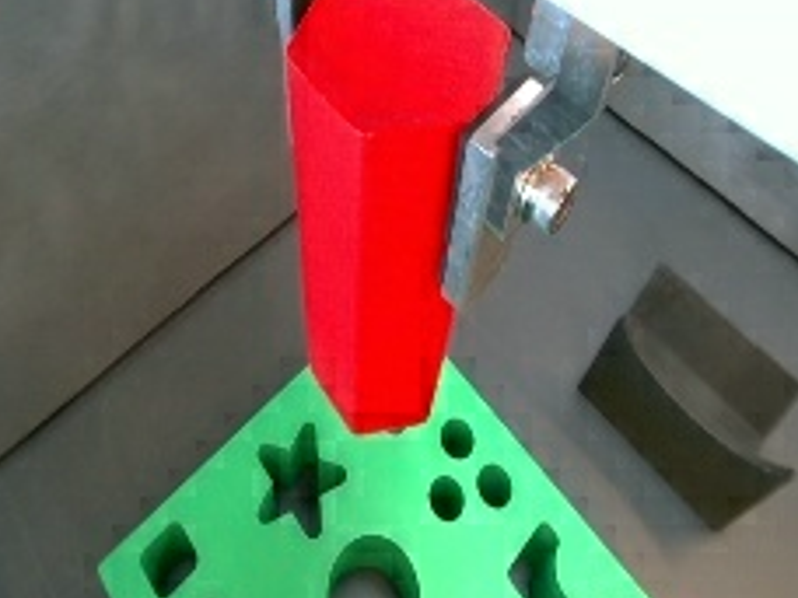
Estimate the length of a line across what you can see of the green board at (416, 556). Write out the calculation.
Physical span ≈ 29.3 cm
Edge pixels: (110, 556), (610, 556)
Apparent span = 610 - 110 = 500 px
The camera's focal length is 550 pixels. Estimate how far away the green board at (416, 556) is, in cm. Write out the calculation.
Distance from the camera = focal length · physical span / apparent span = 550 · 29.3 / 500 = 32.2 cm
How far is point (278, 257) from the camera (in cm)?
47.3
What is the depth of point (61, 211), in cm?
38.4
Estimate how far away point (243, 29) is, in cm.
44.0
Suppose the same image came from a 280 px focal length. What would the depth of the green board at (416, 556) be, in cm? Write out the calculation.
Distance from the camera = focal length · physical span / apparent span = 280 · 29.3 / 500 = 16.4 cm
